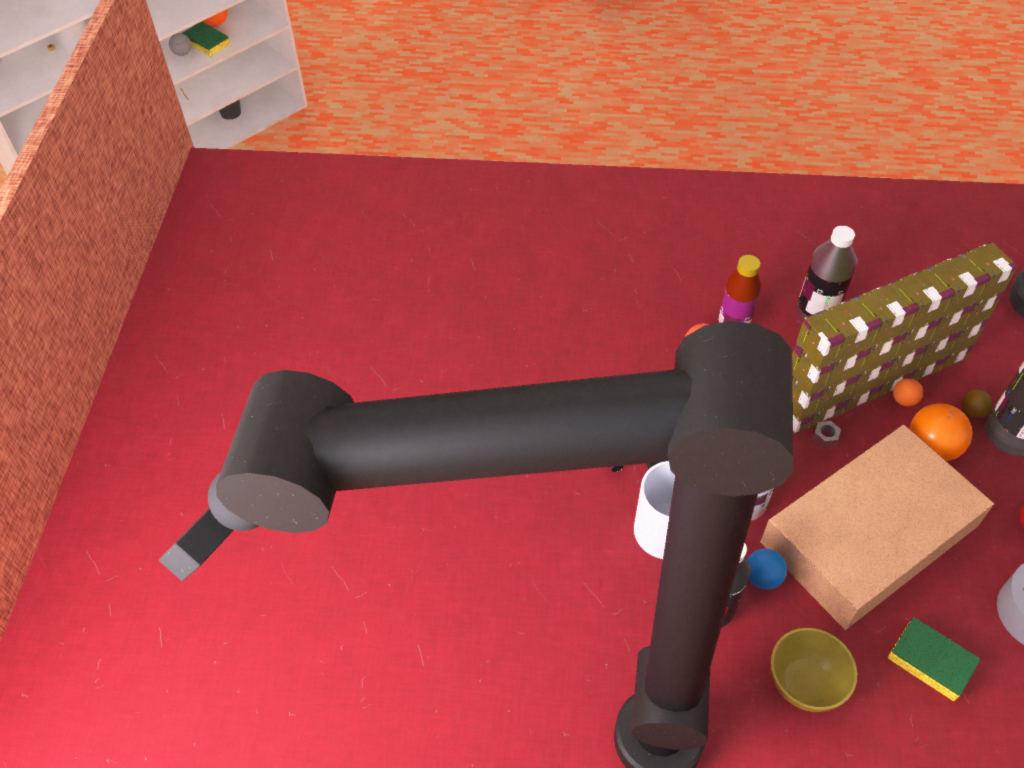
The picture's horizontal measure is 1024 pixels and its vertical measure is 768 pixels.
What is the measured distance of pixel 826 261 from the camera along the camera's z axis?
1.48 meters

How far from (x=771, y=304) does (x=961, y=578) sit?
49.2 cm

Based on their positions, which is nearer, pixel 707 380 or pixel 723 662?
pixel 707 380

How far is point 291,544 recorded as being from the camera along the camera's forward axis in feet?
4.48

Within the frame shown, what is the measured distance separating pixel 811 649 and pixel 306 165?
1.14 m

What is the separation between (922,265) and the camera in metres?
1.65

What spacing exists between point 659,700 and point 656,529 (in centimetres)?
29.2

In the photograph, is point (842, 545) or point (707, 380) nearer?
point (707, 380)

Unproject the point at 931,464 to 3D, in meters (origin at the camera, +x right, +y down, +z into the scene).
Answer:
(0.546, 0.105, 1.357)

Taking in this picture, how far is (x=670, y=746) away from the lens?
43.08 inches

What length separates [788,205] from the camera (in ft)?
5.67

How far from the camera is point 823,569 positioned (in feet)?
4.16

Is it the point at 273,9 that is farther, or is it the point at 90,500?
the point at 273,9

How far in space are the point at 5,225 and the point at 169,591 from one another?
49.1 cm

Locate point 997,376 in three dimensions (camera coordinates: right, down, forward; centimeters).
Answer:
(70.6, -1.1, 151.6)

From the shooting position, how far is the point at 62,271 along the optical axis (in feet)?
4.57

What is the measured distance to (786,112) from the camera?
3.00 meters
